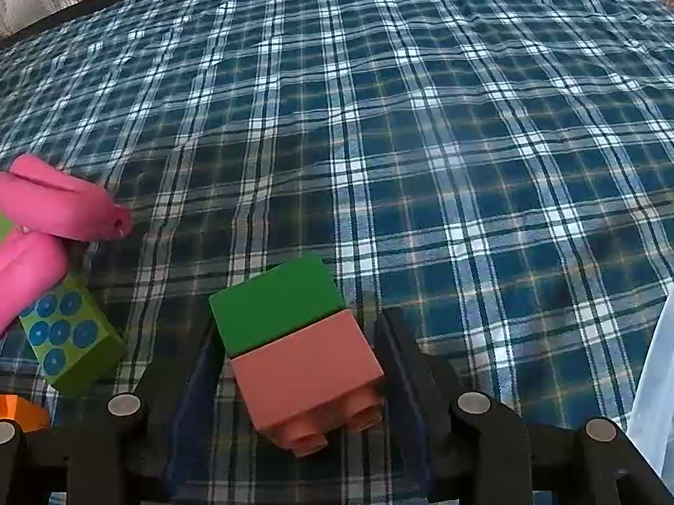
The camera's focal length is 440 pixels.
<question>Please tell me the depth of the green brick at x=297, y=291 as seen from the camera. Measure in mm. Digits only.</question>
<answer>109</answer>
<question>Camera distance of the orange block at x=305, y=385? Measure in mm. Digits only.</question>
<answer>93</answer>
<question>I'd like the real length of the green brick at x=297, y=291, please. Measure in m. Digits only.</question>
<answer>0.032</answer>
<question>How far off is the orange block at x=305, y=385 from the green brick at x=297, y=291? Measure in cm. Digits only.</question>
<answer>2.5</answer>
